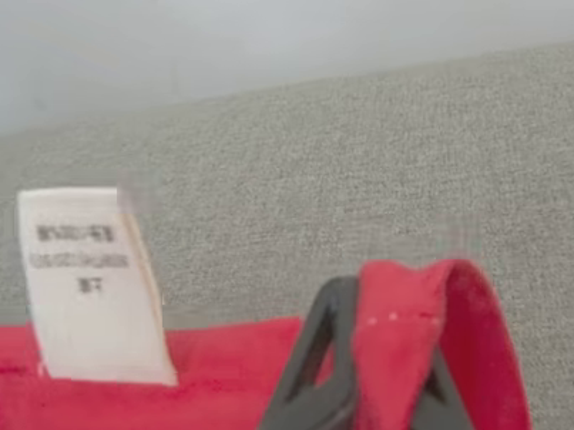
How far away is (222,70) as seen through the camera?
47.9 cm

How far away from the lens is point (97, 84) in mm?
505

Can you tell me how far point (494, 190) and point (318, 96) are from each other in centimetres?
11.5

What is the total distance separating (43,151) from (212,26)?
0.556 ft

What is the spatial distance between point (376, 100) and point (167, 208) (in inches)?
3.67

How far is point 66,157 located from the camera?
31.8 cm

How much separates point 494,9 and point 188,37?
0.632 feet

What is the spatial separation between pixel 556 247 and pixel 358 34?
28.6cm

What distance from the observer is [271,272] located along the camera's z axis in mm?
212

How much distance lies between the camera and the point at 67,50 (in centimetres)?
49.2

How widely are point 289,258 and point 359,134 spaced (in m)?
0.070

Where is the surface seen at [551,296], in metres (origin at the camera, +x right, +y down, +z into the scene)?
(0.068, 0.021, 0.172)

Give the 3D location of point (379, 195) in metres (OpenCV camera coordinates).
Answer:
(0.030, -0.006, 0.227)

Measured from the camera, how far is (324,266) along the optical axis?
0.207 metres

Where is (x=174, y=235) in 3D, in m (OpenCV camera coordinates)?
(-0.037, 0.007, 0.243)

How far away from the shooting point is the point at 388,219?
21.6 centimetres

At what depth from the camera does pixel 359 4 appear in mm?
432

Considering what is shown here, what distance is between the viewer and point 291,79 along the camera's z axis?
1.548 ft
